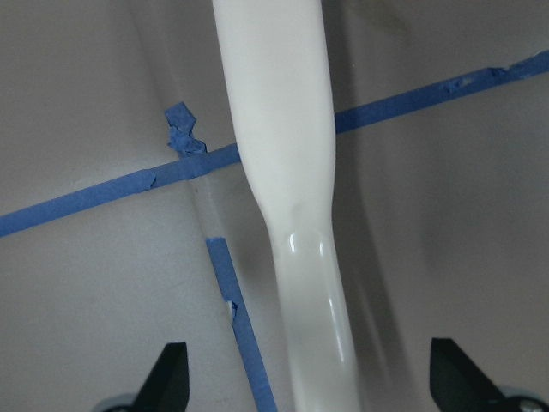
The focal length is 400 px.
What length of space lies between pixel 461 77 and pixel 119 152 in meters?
0.17

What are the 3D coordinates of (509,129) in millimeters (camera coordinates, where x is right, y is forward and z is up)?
(115, 197, 38)

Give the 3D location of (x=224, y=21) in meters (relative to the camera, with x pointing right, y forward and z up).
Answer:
(-0.018, 0.141, 0.065)

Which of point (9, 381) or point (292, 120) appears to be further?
point (9, 381)

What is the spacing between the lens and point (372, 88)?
0.20 metres

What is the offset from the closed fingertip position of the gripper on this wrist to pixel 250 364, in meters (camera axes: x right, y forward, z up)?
(-0.025, 0.047, -0.024)

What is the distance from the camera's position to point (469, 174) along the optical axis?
199 millimetres

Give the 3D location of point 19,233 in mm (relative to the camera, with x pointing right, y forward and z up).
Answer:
(-129, 200, -14)

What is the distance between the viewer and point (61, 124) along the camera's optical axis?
0.20 meters

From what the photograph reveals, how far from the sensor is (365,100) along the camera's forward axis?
0.641 feet

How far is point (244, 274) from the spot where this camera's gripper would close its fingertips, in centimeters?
5.6

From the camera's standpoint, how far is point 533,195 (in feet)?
0.66

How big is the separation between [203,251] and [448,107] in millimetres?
141

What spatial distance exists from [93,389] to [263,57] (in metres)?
0.19

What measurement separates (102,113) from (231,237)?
87 millimetres

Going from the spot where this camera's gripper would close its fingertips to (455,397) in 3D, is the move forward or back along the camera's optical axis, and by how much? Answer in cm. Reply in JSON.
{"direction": "back", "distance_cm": 3.5}

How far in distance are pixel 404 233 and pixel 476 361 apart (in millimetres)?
79

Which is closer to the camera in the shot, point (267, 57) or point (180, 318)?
point (267, 57)

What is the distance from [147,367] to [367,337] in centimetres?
11.5

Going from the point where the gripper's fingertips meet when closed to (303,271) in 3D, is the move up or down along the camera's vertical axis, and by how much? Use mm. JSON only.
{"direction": "up", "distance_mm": 33}

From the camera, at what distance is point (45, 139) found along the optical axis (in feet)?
0.64

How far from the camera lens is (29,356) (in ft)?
0.68

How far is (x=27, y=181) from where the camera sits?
198 mm

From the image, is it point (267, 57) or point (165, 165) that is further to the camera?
point (165, 165)

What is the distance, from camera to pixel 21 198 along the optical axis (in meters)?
0.20
